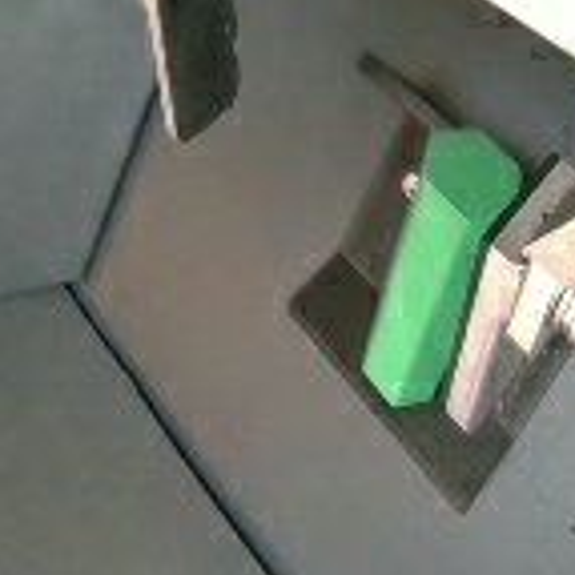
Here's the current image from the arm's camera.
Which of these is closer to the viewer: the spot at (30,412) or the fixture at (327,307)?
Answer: The fixture at (327,307)
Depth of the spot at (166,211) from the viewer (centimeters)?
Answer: Roughly 42.0 centimeters
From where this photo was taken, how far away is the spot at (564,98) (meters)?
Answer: Roughly 0.296 meters
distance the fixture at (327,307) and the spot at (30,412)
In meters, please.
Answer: Roughly 0.225 meters
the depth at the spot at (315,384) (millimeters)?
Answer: Roughly 366 millimeters
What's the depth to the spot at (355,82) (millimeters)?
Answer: Roughly 349 millimeters
